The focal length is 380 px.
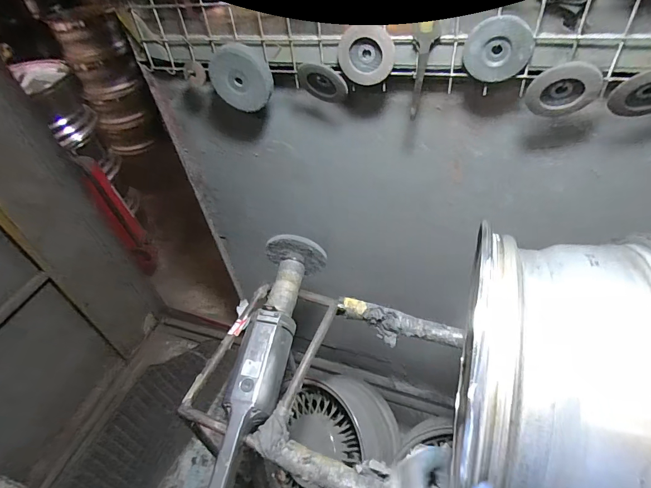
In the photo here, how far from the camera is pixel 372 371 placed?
1358 mm

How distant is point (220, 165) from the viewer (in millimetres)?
931

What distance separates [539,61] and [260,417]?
71.0cm

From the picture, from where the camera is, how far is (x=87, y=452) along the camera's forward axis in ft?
4.424

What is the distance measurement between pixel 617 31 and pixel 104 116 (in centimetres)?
259.6

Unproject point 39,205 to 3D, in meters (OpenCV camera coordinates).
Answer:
(-0.899, -0.122, 1.204)

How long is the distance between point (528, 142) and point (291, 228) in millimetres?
583

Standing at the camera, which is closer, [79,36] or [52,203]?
[52,203]

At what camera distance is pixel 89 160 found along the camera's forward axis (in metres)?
1.310

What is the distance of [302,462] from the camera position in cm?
61.1

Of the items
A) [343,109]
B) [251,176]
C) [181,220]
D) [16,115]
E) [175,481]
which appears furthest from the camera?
[181,220]

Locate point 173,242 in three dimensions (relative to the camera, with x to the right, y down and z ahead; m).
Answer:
(-0.876, -0.008, 2.208)

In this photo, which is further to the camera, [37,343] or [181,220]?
[181,220]

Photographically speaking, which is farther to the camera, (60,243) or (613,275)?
(60,243)

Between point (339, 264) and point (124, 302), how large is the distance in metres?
0.979

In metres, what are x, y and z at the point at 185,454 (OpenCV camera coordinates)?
(-0.471, 0.708, 1.287)

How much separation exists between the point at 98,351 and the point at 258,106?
1.210m

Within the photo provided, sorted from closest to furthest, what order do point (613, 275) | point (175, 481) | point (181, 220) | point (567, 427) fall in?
point (567, 427), point (613, 275), point (175, 481), point (181, 220)

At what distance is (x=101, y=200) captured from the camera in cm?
130.9

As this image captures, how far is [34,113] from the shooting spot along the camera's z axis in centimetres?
108.8

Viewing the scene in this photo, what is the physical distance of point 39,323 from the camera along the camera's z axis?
126.4cm

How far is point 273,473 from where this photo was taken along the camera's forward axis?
103.6 cm

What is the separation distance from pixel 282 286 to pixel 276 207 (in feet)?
0.848
